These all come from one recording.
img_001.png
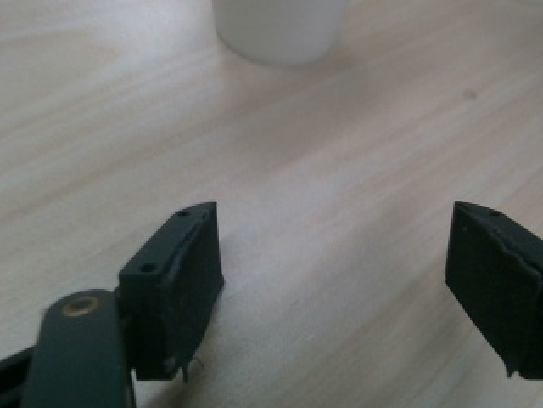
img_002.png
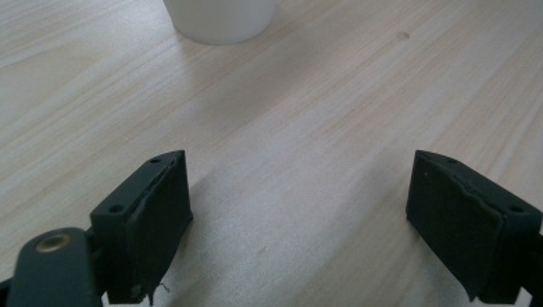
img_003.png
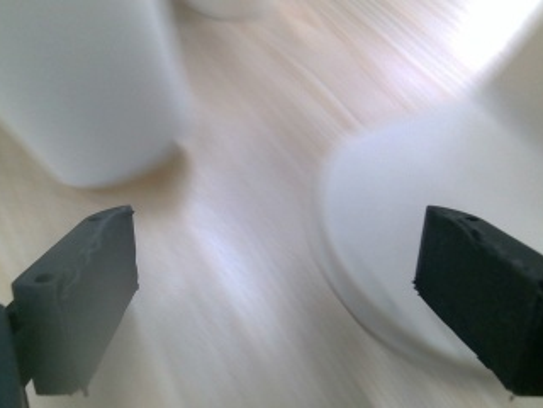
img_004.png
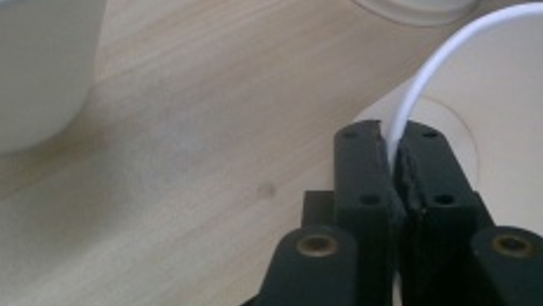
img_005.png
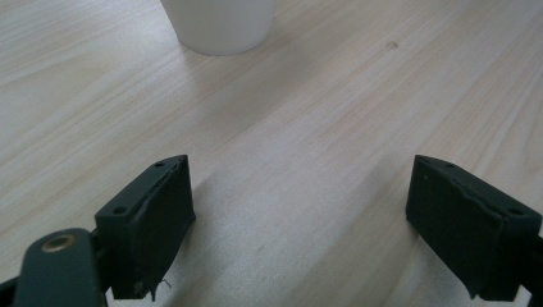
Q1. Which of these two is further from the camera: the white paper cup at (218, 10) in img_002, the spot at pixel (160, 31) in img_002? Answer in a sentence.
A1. Of the pair the white paper cup at (218, 10) in img_002 and the spot at pixel (160, 31) in img_002, the one farther out is the spot at pixel (160, 31) in img_002.

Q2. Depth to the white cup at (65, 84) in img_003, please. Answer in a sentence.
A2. The depth at the white cup at (65, 84) in img_003 is 100 mm.

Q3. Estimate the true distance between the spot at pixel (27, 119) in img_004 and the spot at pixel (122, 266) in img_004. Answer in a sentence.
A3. The distance from the spot at pixel (27, 119) in img_004 to the spot at pixel (122, 266) in img_004 is 52 mm.

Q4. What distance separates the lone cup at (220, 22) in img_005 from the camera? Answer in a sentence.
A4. The camera sees the lone cup at (220, 22) in img_005 at a depth of 125 mm.

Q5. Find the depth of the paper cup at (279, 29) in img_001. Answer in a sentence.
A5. Along the camera's viewing axis, the paper cup at (279, 29) in img_001 is 137 mm out.

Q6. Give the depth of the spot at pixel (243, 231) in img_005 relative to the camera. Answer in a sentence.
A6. In camera coordinates, the spot at pixel (243, 231) in img_005 has a depth of 103 mm.

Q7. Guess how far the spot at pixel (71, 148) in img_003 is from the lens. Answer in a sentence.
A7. From the lens, the spot at pixel (71, 148) in img_003 is about 119 mm away.

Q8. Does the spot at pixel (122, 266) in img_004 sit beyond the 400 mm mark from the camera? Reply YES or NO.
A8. NO

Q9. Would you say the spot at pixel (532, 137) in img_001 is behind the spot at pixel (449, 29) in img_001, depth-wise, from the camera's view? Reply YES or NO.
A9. NO

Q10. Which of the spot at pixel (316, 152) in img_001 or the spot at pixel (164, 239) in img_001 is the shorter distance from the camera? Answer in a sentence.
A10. Of the spot at pixel (316, 152) in img_001 and the spot at pixel (164, 239) in img_001, the camera is closer to the spot at pixel (164, 239) in img_001.

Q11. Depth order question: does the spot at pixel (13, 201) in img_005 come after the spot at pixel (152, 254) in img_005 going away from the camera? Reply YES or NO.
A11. YES

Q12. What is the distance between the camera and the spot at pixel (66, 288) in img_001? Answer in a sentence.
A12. The range from the camera to the spot at pixel (66, 288) in img_001 is 107 mm.

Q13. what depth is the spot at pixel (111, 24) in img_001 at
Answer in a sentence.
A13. The camera is separated from the spot at pixel (111, 24) in img_001 by 160 mm.

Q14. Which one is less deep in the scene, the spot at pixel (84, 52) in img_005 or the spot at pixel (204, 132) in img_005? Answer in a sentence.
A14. Between the spot at pixel (84, 52) in img_005 and the spot at pixel (204, 132) in img_005, the one more in the foreground is the spot at pixel (204, 132) in img_005.

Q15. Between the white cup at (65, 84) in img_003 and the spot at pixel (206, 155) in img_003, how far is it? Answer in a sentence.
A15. In the real scene, the spot at pixel (206, 155) in img_003 and the white cup at (65, 84) in img_003 are separated by 62 mm, point to point.

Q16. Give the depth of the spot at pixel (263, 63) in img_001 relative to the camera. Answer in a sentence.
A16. Relative to the camera, the spot at pixel (263, 63) in img_001 sits at a depth of 156 mm.

